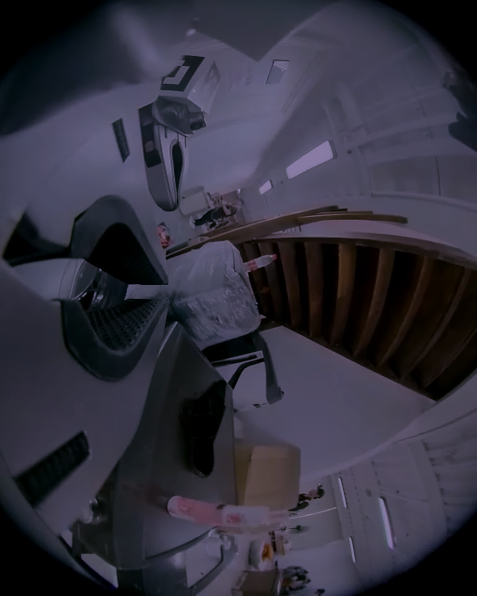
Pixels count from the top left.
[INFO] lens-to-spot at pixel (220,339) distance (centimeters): 88.2
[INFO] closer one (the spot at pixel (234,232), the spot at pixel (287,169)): spot at pixel (234,232)
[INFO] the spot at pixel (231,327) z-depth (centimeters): 80.9
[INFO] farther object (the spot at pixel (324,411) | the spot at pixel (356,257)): spot at pixel (324,411)
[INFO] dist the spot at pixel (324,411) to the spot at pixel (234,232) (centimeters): 197.4
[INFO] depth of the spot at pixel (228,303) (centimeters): 72.3
